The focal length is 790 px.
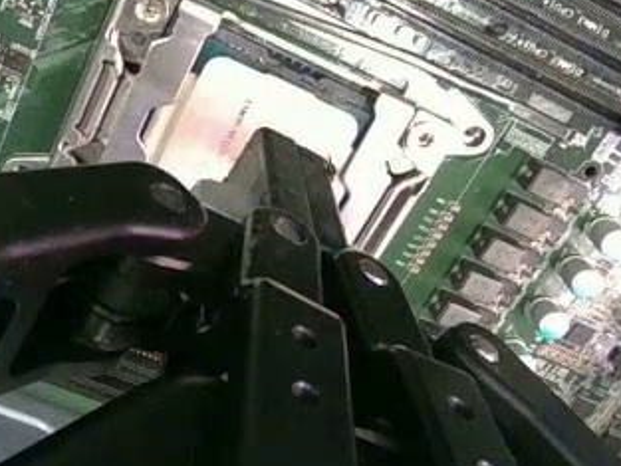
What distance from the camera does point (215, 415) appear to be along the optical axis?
0.087m

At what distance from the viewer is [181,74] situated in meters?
0.173

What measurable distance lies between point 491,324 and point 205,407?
14.7 centimetres

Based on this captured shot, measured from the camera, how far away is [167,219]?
108mm

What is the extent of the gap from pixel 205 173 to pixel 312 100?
0.030 m

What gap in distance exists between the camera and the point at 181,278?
112 mm

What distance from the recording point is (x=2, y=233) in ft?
0.285

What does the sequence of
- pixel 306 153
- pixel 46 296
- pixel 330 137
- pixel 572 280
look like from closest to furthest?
pixel 46 296
pixel 306 153
pixel 330 137
pixel 572 280

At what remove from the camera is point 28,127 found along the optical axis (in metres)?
0.182

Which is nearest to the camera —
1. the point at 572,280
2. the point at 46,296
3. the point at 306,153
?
the point at 46,296

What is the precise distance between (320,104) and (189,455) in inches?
4.46

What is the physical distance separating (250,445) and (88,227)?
0.038m

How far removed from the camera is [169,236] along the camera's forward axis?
0.107 m

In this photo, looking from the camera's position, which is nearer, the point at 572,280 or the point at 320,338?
the point at 320,338

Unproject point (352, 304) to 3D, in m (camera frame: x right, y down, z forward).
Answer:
(0.006, 0.011, 0.120)

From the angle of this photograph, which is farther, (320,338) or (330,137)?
(330,137)

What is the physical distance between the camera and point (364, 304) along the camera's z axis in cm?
12.1

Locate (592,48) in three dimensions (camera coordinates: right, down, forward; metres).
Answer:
(0.063, -0.042, 0.185)

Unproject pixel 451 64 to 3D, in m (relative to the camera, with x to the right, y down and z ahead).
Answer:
(0.032, -0.039, 0.185)

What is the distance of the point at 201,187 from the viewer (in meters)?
0.138

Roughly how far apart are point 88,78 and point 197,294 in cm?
8.0

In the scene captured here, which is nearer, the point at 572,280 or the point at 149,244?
the point at 149,244
